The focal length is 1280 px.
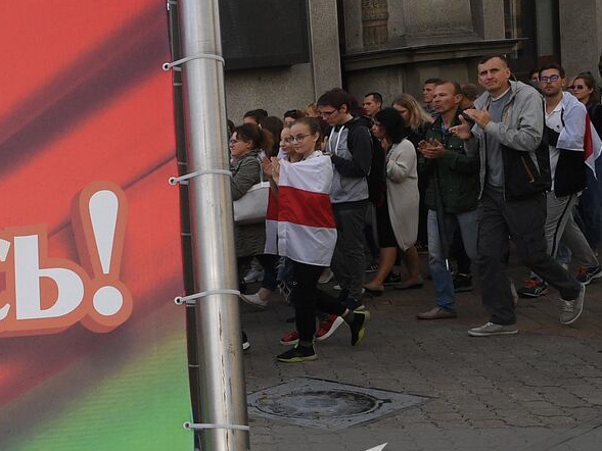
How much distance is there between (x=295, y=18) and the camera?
14.5 m

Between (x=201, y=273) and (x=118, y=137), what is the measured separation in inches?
10.2

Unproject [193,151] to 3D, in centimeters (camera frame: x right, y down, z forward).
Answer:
(-17, -12, 203)

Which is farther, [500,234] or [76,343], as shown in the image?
[500,234]

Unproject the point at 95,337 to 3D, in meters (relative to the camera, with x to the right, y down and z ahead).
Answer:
(-0.33, 0.18, 2.06)

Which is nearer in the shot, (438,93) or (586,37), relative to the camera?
(438,93)

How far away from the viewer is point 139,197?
2.05 meters

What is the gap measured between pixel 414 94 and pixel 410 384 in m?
7.95

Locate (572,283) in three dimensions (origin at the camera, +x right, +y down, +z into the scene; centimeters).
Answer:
(194, 41, 929)

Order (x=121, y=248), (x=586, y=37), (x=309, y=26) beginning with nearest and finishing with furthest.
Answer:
(x=121, y=248), (x=309, y=26), (x=586, y=37)

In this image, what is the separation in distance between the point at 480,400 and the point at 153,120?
5434 millimetres

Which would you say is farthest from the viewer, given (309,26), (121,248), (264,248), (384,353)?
(309,26)

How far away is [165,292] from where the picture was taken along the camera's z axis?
205cm

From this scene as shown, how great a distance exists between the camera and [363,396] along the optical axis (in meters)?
7.50

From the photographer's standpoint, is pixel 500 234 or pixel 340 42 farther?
pixel 340 42

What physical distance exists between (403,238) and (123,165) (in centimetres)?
877

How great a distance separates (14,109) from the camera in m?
2.08

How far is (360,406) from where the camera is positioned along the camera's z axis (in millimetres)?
7251

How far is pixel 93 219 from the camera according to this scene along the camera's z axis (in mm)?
2053

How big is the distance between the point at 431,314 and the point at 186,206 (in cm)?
797

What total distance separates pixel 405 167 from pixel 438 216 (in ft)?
2.53

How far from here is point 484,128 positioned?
27.9 ft

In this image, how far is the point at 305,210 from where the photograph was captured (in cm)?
838
